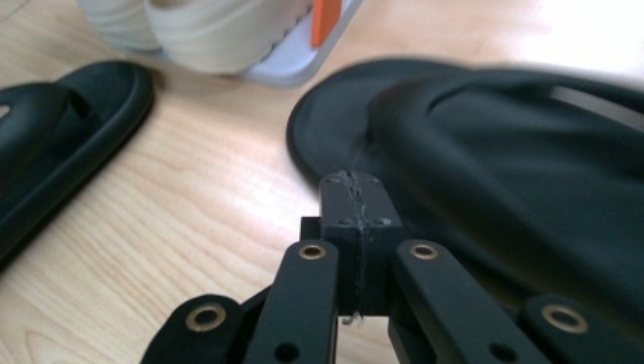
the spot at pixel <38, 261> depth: 0.22m
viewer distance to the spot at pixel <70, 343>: 0.18m
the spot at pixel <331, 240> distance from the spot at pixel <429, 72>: 0.17m
